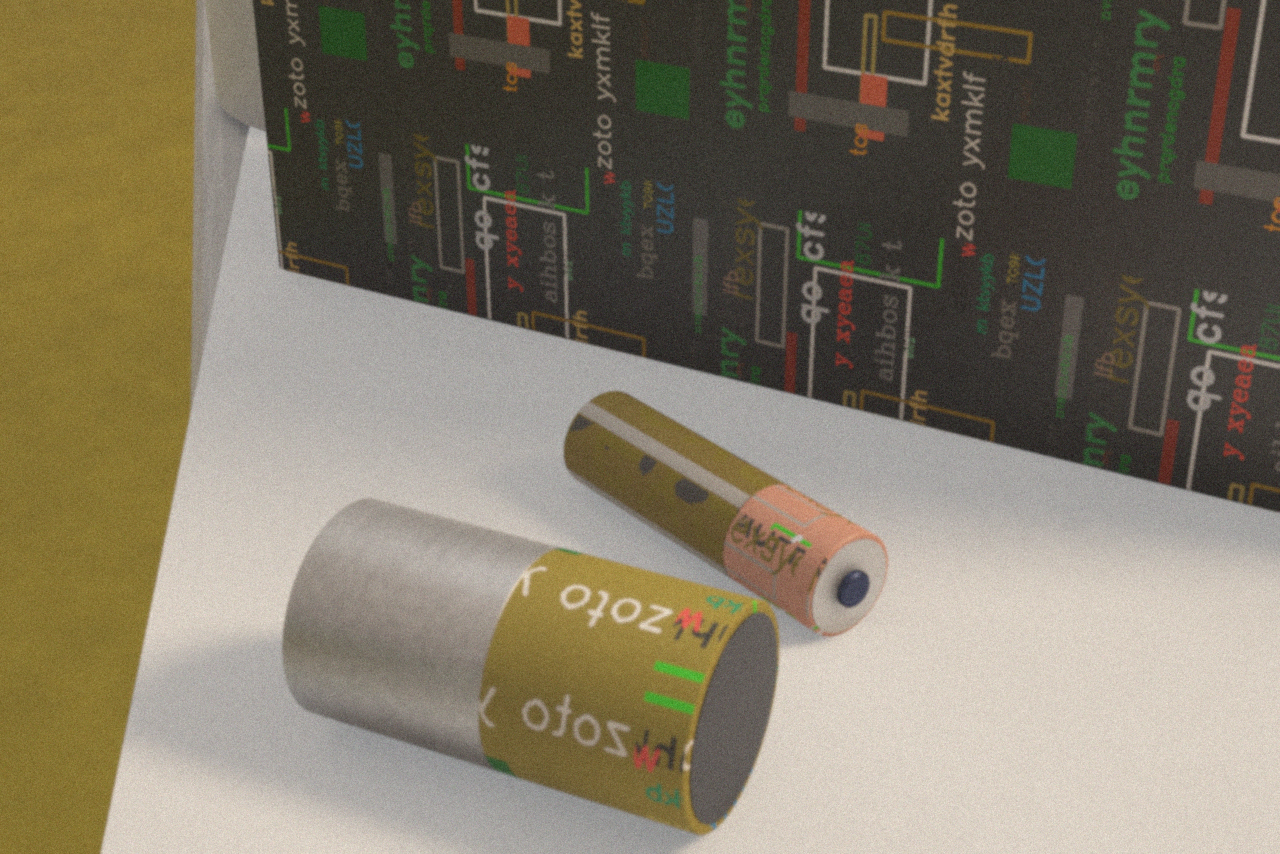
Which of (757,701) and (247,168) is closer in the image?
(757,701)

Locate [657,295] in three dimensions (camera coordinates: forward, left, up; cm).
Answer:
(30.5, -0.3, 2.1)

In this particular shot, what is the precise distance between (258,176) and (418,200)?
0.075 m

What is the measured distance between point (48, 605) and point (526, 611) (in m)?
1.353

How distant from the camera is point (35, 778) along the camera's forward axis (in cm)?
129.7

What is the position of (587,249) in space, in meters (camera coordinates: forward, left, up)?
(0.308, 0.008, 0.028)

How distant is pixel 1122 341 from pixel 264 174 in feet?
0.613

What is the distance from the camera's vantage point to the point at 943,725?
8.96 inches

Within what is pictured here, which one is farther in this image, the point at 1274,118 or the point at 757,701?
the point at 1274,118

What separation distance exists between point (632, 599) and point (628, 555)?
0.183 feet

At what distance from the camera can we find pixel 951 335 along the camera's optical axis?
282 mm

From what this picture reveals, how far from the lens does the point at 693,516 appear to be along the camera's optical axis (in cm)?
25.1

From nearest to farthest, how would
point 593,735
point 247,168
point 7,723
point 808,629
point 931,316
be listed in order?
point 593,735
point 808,629
point 931,316
point 247,168
point 7,723

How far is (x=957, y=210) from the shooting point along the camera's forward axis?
0.896 ft

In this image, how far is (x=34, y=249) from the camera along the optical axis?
6.826 feet

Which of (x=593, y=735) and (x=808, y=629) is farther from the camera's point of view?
(x=808, y=629)

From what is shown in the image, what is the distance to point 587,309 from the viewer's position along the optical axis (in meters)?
0.313

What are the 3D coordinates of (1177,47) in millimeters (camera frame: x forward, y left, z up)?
(248, -69, 49)

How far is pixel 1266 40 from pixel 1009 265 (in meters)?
0.048

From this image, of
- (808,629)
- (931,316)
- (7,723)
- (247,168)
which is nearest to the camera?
(808,629)

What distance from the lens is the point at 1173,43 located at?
0.813 ft

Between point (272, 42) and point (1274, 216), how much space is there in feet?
0.538

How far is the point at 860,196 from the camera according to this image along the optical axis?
11.01 inches
